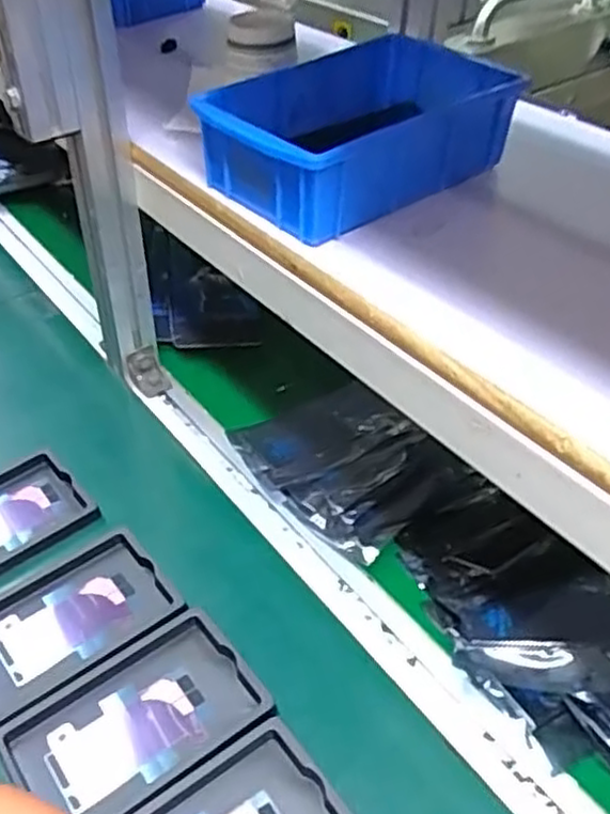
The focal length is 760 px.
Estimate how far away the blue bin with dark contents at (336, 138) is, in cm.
52.6
